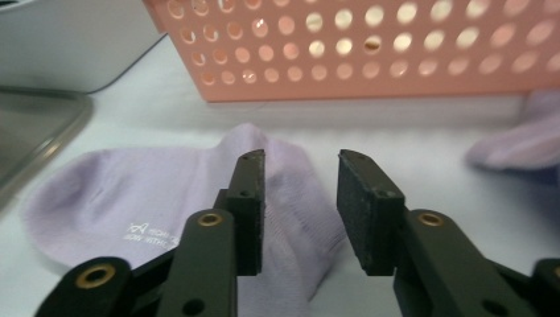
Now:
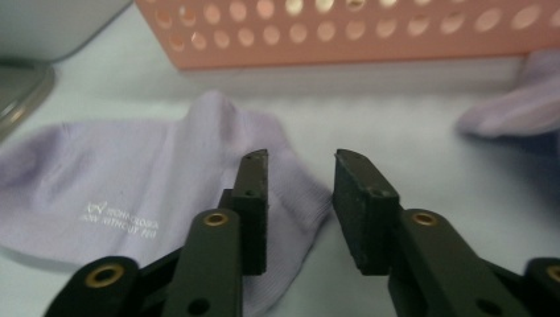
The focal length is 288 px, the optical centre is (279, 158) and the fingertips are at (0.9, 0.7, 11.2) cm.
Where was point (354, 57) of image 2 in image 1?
[369, 93]
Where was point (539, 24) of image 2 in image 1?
[537, 68]
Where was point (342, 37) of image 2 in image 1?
[359, 76]
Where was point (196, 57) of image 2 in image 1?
[224, 91]
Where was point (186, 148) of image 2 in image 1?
[219, 175]
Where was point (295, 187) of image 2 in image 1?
[316, 214]
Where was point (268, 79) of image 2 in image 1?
[291, 112]
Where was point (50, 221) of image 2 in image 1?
[97, 239]
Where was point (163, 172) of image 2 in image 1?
[197, 196]
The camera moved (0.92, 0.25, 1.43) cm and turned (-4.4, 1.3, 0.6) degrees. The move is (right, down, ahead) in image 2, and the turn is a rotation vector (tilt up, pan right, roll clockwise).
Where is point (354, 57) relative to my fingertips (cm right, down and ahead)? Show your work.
Match in image 1: (369, 93)
Lens distortion: small
With the camera's turn undone = (369, 93) rotated by (4.4, -1.3, -0.6) degrees = (363, 69)
Parallax in y = 69 - 57 = 12 px
Pixels from centre = 69 - 158 = -89 px
Depth = (focal length × move down - pixels from centre × move ahead) / parallax = (288 × 0.25 - (-89) × 1.43) / 12 = (72 - (-127.27)) / 12 = 199.27 / 12 = 16.6 cm
Right of the camera = (x - centre x) × depth / focal length = (354 - 279) × 16.6 / 288 = 4.3 cm
Down from the camera = (y - centre y) × depth / focal length = (57 - 158) × 16.6 / 288 = -5.8 cm
Offset = (right, down, depth) - fingertips = (4.3, -5.8, 16.6) - (0.9, 0.7, 11.2) = (3.4, -6.5, 5.4) cm
Between the fingers? no
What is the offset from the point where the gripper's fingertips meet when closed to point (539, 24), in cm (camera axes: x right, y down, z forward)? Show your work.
Match in image 1: (537, 68)
Lens distortion: small
With the camera's turn undone = (537, 68) rotated by (4.4, -1.3, -0.6) degrees = (531, 42)
Parallax in y = 42 - 24 = 18 px
Pixels from centre = 42 - 158 = -116 px
Depth = (focal length × move down - pixels from centre × move ahead) / parallax = (288 × 0.25 - (-116) × 1.43) / 18 = (72 - (-165.88)) / 18 = 237.88 / 18 = 13.2 cm
Right of the camera = (x - centre x) × depth / focal length = (539 - 279) × 13.2 / 288 = 11.9 cm
Down from the camera = (y - centre y) × depth / focal length = (24 - 158) × 13.2 / 288 = -6.1 cm
Offset = (right, down, depth) - fingertips = (11.9, -6.1, 13.2) - (0.9, 0.7, 11.2) = (11.0, -6.8, 2.0) cm
Between the fingers? no
